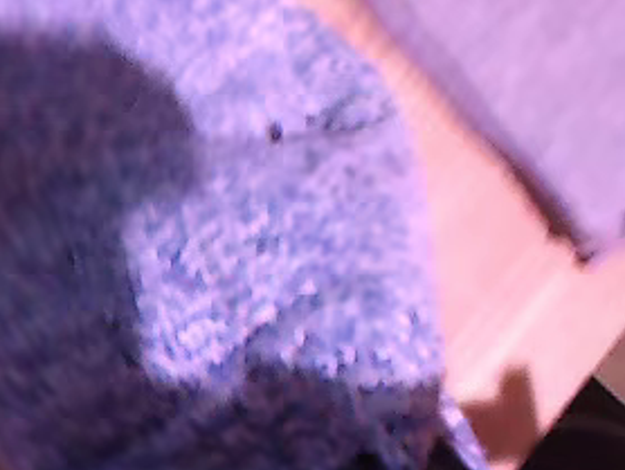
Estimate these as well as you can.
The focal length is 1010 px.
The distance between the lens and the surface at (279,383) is 0.169 m.
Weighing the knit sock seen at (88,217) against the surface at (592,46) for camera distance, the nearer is the knit sock seen at (88,217).
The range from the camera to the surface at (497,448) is 0.221 m.
